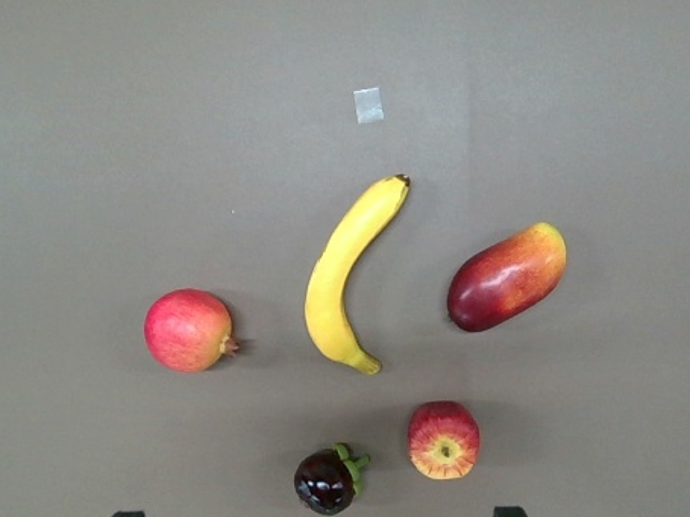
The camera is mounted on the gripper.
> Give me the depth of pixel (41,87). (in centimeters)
58.2
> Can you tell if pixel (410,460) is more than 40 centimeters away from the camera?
Yep.
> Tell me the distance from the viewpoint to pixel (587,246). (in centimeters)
54.6
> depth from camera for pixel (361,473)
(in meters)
0.583
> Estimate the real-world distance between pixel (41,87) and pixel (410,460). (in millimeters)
512
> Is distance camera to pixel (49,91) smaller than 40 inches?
Yep.
